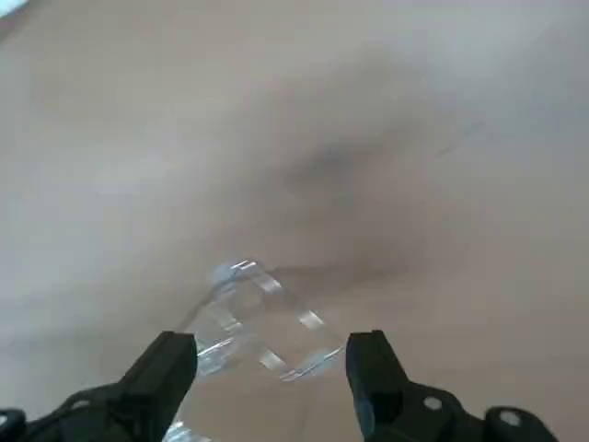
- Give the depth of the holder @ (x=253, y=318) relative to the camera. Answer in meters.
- approximately 0.564 m
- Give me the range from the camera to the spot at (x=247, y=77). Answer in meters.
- approximately 0.420 m
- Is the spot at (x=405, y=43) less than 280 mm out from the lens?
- no
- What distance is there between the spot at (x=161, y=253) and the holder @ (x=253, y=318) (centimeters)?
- approximately 17.8 cm
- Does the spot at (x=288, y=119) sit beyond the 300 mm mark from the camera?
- yes
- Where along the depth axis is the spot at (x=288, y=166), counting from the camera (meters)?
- approximately 0.450 m
